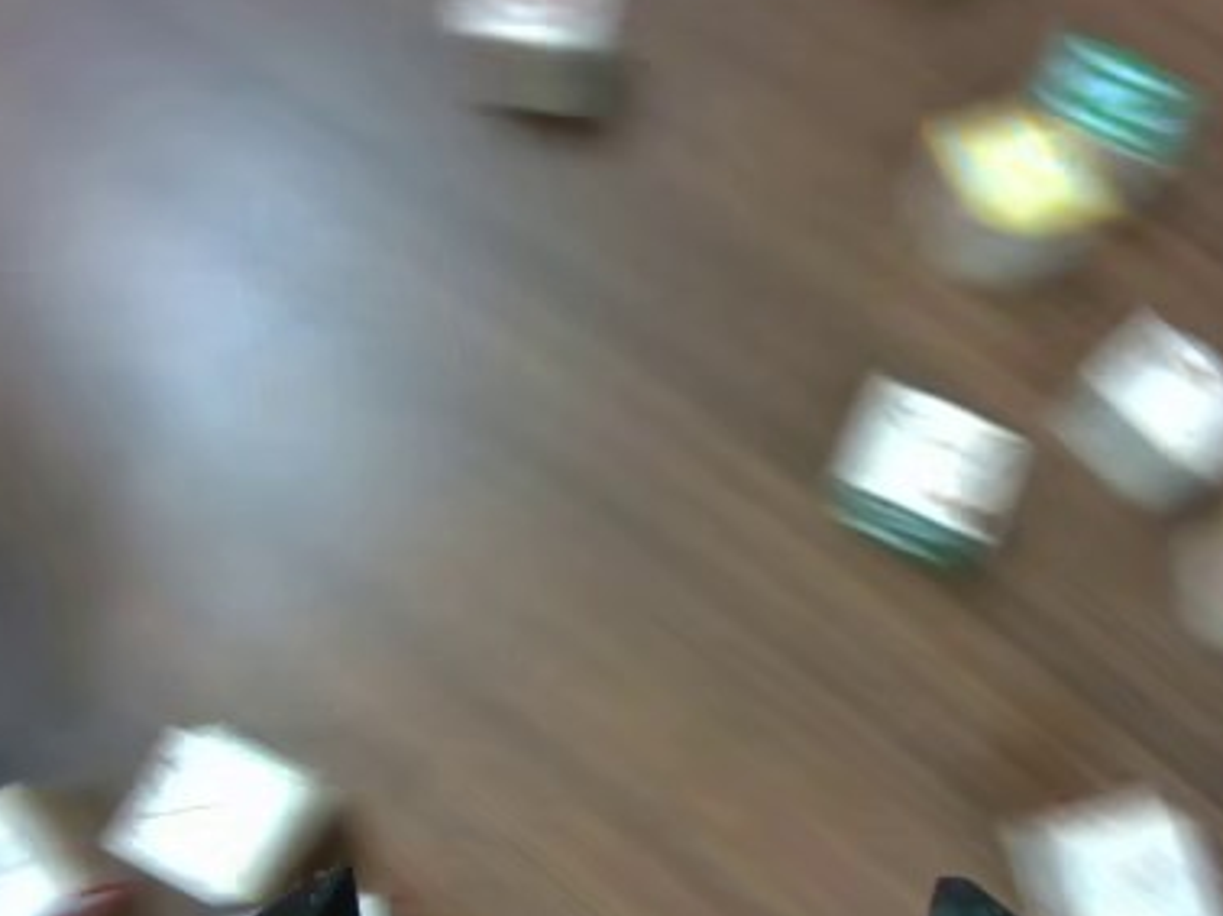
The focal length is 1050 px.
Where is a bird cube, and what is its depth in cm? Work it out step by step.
Pixel: (221, 817)
Opposite edges: (185, 889), (260, 749)
Size in pixels = √((260 - 185)² + (889 - 749)²) = 159 px
True size ≈ 3.2 cm
Distance = focal length · true size / size in pixels = 1050 · 3.2 / 159 = 21.1 cm
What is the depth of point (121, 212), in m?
0.295
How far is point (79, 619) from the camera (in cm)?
26.5
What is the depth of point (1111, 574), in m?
0.280
